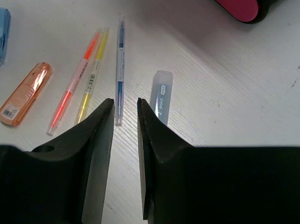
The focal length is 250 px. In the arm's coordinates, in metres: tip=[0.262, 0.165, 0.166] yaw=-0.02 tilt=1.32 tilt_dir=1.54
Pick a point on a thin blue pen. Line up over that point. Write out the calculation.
Thin blue pen: pixel (120, 64)
Where the gripper would land: (120, 146)
Error right in the image ≈ -0.004 m
Error up in the image ≈ 0.102 m
Image right, in the arm's axes = (cos(yaw), sin(yaw)) = (cos(-0.02), sin(-0.02)) = (1.000, -0.020)
Image up, in the arm's axes = (-sin(yaw), cos(yaw)) = (0.020, 1.000)
Move = error right * image right + error up * image up = -0.004 * (1.000, -0.020) + 0.102 * (0.020, 1.000) = (-0.002, 0.102) m
Goal = tip + move = (0.262, 0.165) + (-0.002, 0.102) = (0.260, 0.267) m
Length of the move = sqrt((-0.002)^2 + 0.102^2) = 0.102 m
Lined up to begin with (within 0.02 m)? 0.102 >= 0.02, so no
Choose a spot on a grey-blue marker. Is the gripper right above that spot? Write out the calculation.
Grey-blue marker: pixel (162, 96)
Where the gripper would land: (120, 146)
Error right in the image ≈ 0.050 m
Error up in the image ≈ 0.062 m
Image right, in the arm's axes = (cos(yaw), sin(yaw)) = (cos(-0.02), sin(-0.02)) = (1.000, -0.020)
Image up, in the arm's axes = (-sin(yaw), cos(yaw)) = (0.020, 1.000)
Move = error right * image right + error up * image up = 0.050 * (1.000, -0.020) + 0.062 * (0.020, 1.000) = (0.051, 0.061) m
Goal = tip + move = (0.262, 0.165) + (0.051, 0.061) = (0.313, 0.226) m
Length of the move = sqrt(0.051^2 + 0.061^2) = 0.080 m
Lined up (within 0.02 m)? 0.080 >= 0.02, so no
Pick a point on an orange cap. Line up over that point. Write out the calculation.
Orange cap: pixel (25, 93)
Where the gripper would land: (120, 146)
Error right in the image ≈ -0.115 m
Error up in the image ≈ 0.055 m
Image right, in the arm's axes = (cos(yaw), sin(yaw)) = (cos(-0.02), sin(-0.02)) = (1.000, -0.020)
Image up, in the arm's axes = (-sin(yaw), cos(yaw)) = (0.020, 1.000)
Move = error right * image right + error up * image up = -0.115 * (1.000, -0.020) + 0.055 * (0.020, 1.000) = (-0.114, 0.057) m
Goal = tip + move = (0.262, 0.165) + (-0.114, 0.057) = (0.148, 0.222) m
Length of the move = sqrt((-0.114)^2 + 0.057^2) = 0.127 m
Lined up to begin with (within 0.02 m)? 0.127 >= 0.02, so no
